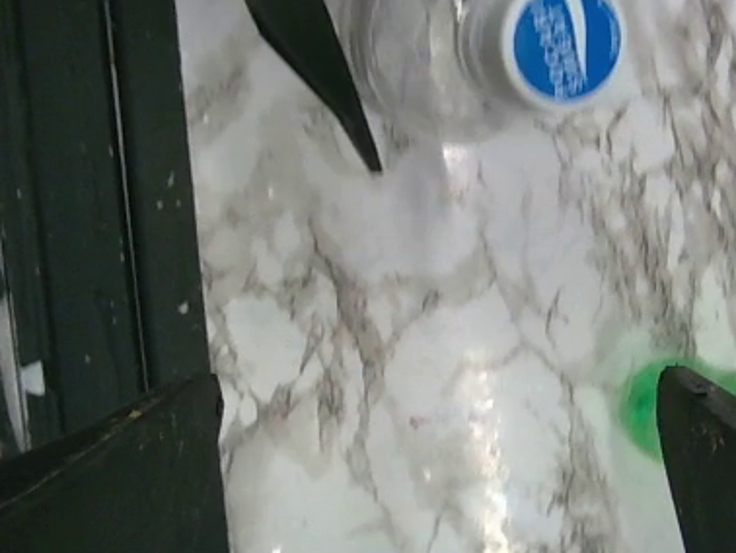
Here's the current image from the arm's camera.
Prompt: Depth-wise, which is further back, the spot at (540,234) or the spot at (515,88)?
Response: The spot at (540,234)

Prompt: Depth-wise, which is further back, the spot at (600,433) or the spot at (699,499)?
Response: The spot at (600,433)

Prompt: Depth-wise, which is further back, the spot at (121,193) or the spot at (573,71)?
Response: The spot at (121,193)

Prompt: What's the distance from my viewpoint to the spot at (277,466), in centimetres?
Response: ~42.8 centimeters

